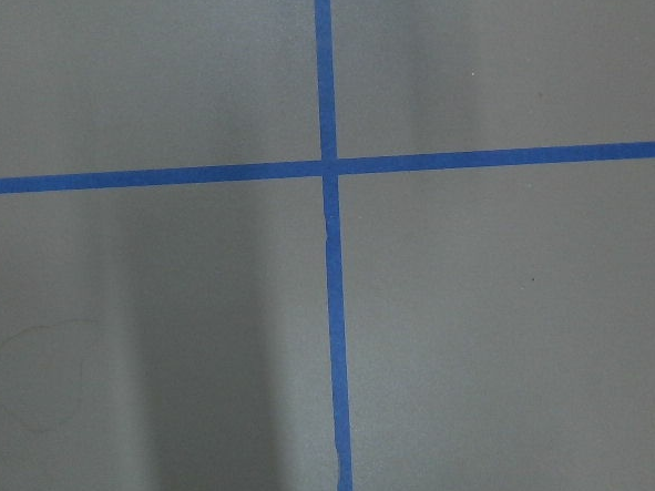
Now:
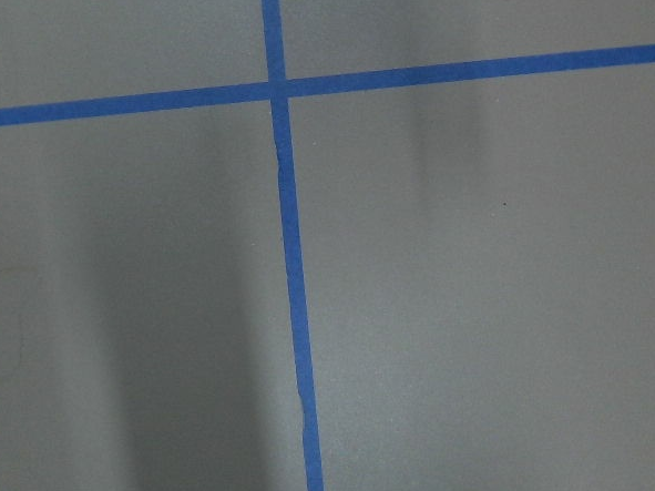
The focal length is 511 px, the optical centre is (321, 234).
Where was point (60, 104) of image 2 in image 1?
[131, 172]
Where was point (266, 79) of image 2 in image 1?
[319, 157]
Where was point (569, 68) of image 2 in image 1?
[595, 158]
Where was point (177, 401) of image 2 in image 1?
[222, 449]
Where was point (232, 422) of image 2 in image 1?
[272, 471]
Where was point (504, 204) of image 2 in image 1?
[533, 279]
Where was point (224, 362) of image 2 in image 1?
[267, 415]
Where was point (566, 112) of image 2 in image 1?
[592, 198]
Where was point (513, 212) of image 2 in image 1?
[541, 287]
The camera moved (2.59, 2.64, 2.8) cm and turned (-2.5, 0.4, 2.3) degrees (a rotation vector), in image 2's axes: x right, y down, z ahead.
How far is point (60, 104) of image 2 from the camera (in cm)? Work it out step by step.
Same point in image 1: (131, 172)
Lens distortion: small
Corrected for the turn = (131, 172) rotated by (2.5, -0.4, -2.3) degrees = (123, 157)
Parallax in x = 123 - 60 = 63 px
Pixels from centre = 123 - 321 = -198 px
Depth = (focal length * move right - pixels from centre * move ahead) / parallax = (511 * 2.59 - (-198) * 2.8) / 63 = (1323.49 - (-554.4)) / 63 = 1877.89 / 63 = 29.8 cm
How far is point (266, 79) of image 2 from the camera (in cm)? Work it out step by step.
Same point in image 1: (319, 157)
Lens distortion: small
Corrected for the turn = (319, 157) rotated by (2.5, -0.4, -2.3) degrees = (312, 134)
Parallax in y = 134 - 79 = 55 px
Pixels from centre = 134 - 234 = -100 px
Depth = (focal length * move down - pixels from centre * move ahead) / parallax = (511 * 2.64 - (-100) * 2.8) / 55 = (1349.04 - (-280)) / 55 = 1629.04 / 55 = 29.6 cm
